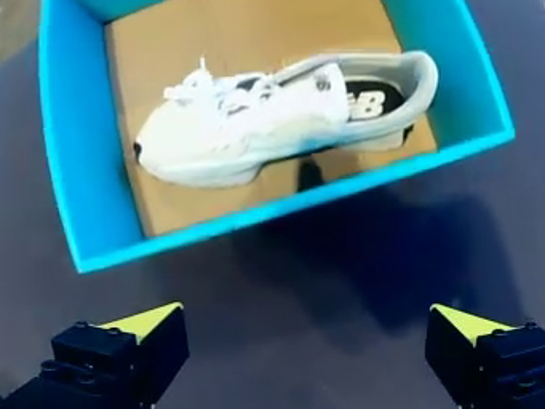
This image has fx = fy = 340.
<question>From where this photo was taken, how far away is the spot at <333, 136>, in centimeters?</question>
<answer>about 26.9 centimeters</answer>
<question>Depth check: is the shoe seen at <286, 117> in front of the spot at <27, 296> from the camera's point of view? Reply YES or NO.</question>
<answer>YES</answer>
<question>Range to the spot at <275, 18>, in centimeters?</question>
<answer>about 35.7 centimeters</answer>
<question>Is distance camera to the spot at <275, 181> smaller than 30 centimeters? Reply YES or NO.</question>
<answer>NO</answer>
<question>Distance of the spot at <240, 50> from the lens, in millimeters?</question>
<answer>about 359 millimeters</answer>
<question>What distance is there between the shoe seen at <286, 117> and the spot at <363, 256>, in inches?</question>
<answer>about 7.5 inches</answer>
